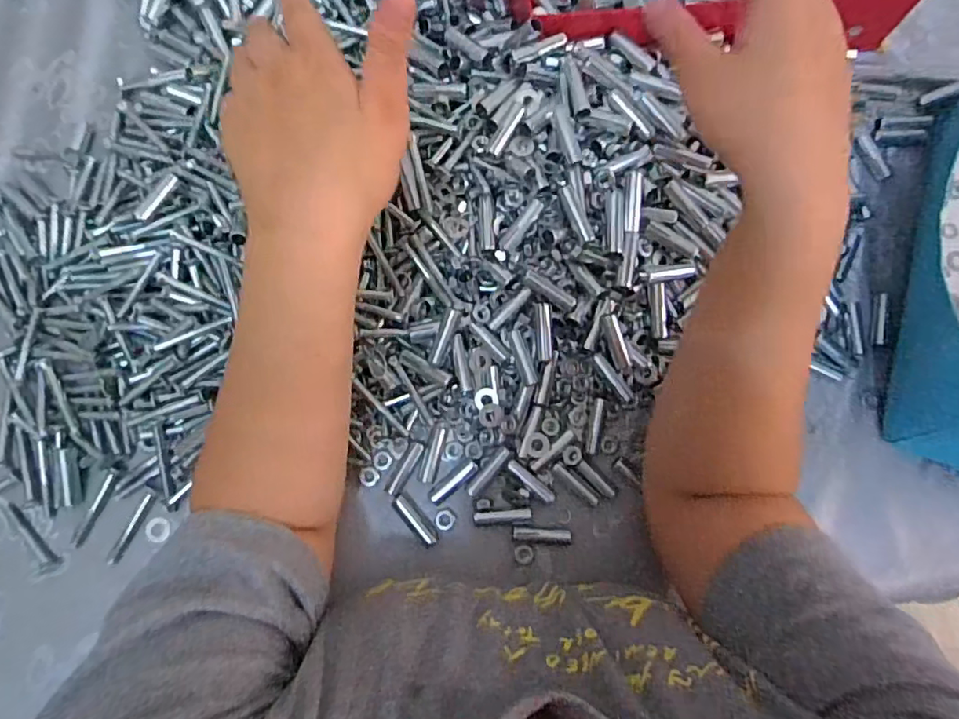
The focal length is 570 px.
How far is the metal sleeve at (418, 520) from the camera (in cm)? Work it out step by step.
Opposite edges: (396, 495), (435, 544)
Actual size ≈ 4.2 cm
Apparent size = √((435 − 396)² + (544 − 495)²) = 63 px
Distance from the camera = focal length × actual size ÷ apparent size = 570 × 4.2 ÷ 63 = 38.0 cm
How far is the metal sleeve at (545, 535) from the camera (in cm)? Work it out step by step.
Opposite edges: (512, 533), (572, 537)
Actual size ≈ 4.0 cm
Apparent size = √((572 − 512)² + (537 − 533)²) = 60 px
Distance from the camera = focal length × actual size ÷ apparent size = 570 × 4.0 ÷ 60 = 38.0 cm
